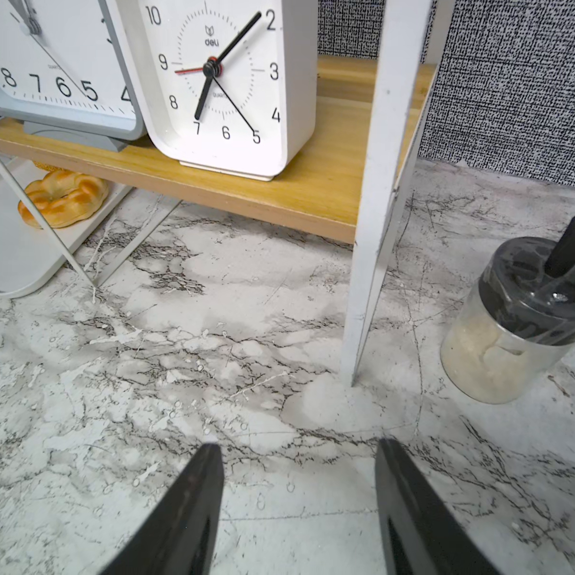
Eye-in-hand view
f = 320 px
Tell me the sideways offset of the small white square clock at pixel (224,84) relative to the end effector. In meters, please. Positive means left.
0.038
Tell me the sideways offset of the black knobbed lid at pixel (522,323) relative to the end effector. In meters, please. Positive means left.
-0.131
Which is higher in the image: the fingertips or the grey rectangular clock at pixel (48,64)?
the grey rectangular clock at pixel (48,64)
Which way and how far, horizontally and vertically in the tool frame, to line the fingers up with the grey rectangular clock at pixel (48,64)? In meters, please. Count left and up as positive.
0.154, 0.109
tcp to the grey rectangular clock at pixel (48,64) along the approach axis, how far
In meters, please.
0.165
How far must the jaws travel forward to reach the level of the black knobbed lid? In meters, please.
0.097
